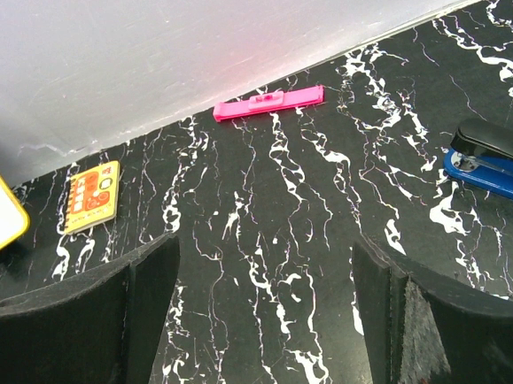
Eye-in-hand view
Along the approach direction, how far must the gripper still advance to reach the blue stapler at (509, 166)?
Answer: Roughly 12.5 centimeters.
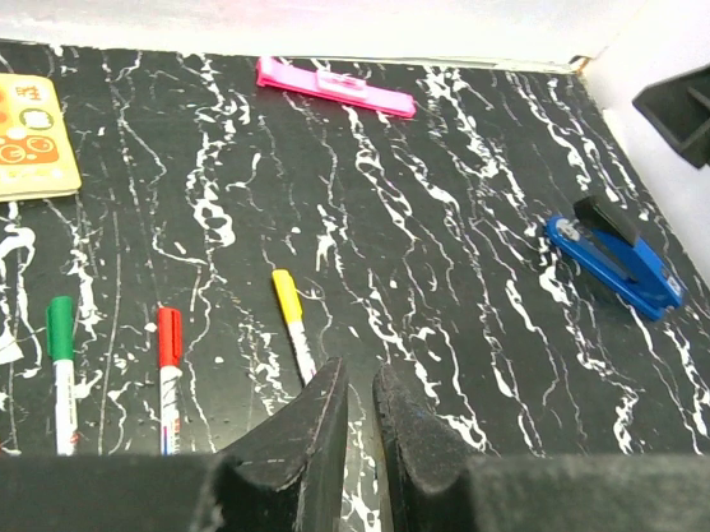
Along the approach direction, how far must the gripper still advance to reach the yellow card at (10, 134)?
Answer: Roughly 22.5 centimeters.
